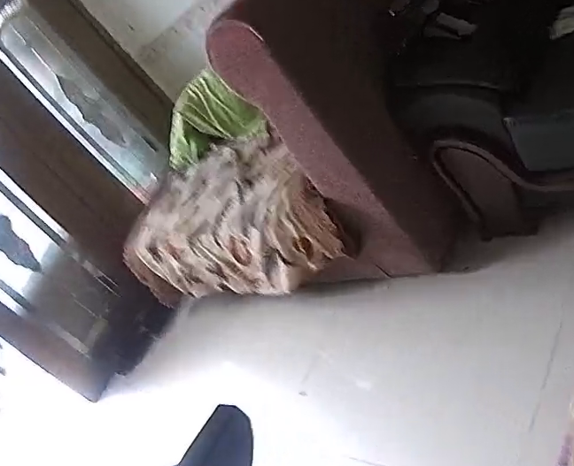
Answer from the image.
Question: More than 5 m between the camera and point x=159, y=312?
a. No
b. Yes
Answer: a

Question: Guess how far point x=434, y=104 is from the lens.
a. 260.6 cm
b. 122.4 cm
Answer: b

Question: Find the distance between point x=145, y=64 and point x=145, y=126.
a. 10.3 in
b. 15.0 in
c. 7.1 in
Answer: b

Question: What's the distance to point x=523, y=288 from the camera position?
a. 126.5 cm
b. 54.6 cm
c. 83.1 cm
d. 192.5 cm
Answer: a

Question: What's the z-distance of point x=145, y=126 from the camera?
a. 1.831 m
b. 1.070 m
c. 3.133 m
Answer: c

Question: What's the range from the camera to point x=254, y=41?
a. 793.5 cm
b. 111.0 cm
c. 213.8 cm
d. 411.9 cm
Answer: b

